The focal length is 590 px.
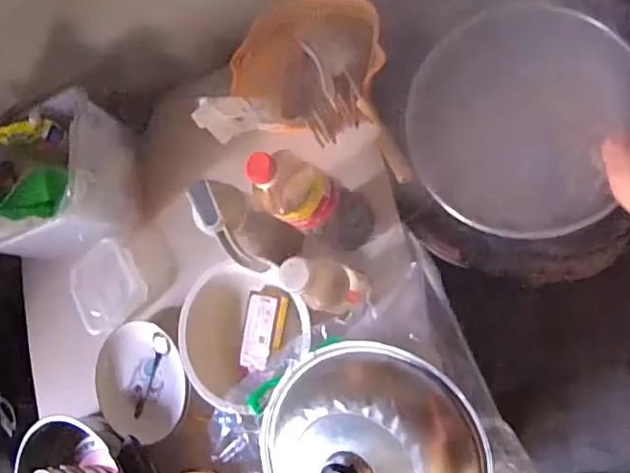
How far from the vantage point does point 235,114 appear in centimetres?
80.3

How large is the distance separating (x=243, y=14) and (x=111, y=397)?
0.669m

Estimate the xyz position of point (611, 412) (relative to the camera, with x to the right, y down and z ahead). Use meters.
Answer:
(0.602, 0.367, 1.065)

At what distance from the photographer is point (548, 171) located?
756 millimetres

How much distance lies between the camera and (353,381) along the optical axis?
66.6cm

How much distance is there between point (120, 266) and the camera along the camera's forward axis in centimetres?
96.6

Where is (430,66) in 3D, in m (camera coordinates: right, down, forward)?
(0.157, -0.240, 0.791)

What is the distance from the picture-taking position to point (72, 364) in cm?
100.1

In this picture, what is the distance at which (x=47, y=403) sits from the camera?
3.493ft

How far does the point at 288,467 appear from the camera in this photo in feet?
2.283

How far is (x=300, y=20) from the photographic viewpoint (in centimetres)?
85.0

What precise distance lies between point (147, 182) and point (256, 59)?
0.346 m

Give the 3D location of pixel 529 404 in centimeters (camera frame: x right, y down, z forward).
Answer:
(46.3, 37.1, 119.4)

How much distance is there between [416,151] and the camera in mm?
814

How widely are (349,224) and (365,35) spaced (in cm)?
26.5
